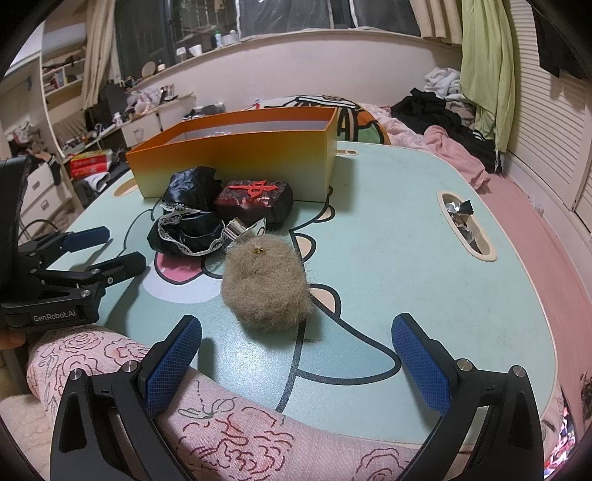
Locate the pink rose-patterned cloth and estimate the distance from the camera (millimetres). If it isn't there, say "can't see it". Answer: (x=222, y=426), 64 millimetres
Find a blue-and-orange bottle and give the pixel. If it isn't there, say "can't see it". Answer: can't see it
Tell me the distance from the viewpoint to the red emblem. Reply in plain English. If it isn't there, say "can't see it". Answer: Approximately 173 millimetres.
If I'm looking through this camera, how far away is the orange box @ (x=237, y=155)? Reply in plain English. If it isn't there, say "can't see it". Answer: 177 millimetres or so.
